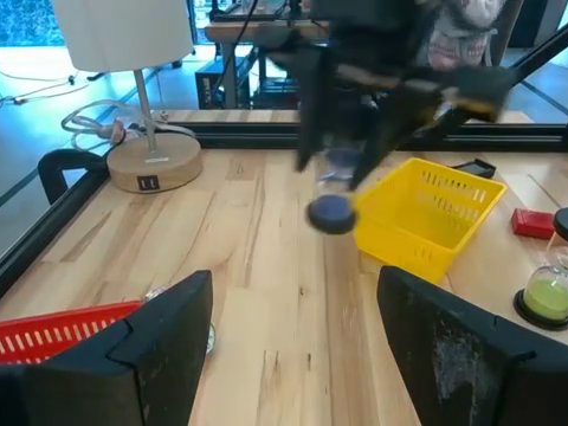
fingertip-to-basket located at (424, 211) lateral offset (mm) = right 186
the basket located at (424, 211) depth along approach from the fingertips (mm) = 354
